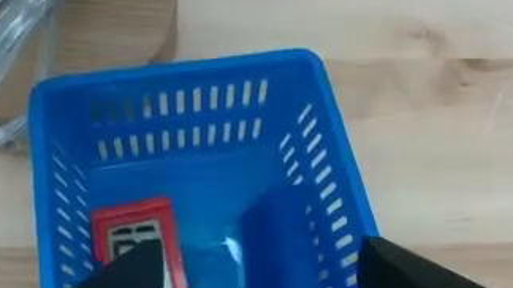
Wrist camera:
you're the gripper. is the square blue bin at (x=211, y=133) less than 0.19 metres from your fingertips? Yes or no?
yes

